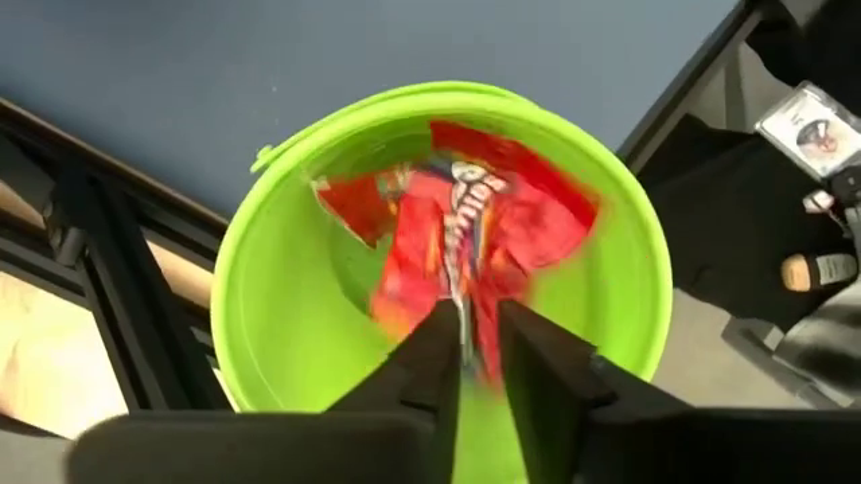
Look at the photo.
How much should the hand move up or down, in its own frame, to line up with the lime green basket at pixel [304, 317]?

0.030 m down.

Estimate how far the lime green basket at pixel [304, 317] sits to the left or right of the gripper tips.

0.061 m left.

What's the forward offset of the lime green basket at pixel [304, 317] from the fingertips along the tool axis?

About 0.055 m.

